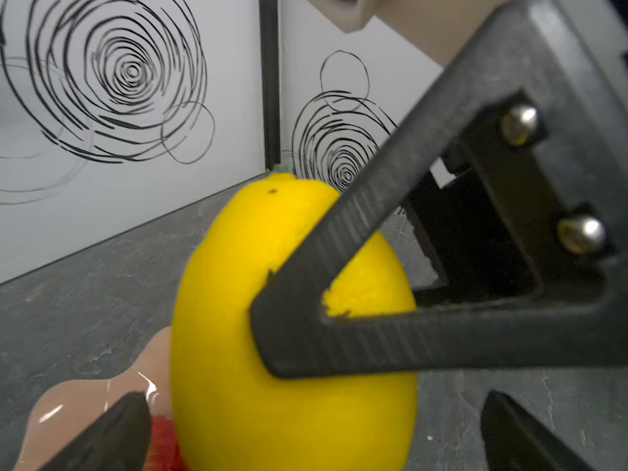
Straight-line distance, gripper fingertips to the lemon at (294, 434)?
1.7 centimetres.
